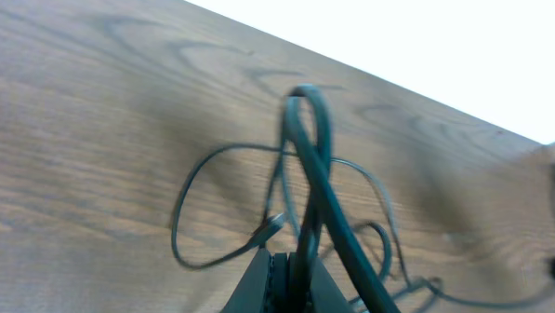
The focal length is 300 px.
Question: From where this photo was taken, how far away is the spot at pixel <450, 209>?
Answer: Roughly 528 mm.

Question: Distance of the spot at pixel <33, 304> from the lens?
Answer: 242 mm or so.

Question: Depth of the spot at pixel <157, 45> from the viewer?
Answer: 394 mm or so.

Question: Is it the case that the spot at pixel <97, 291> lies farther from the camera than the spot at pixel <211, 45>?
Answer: No.

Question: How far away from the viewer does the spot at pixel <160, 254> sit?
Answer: Estimated at 296 mm.

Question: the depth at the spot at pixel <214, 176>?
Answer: 354 mm.

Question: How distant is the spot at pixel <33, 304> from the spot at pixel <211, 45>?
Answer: approx 350 mm

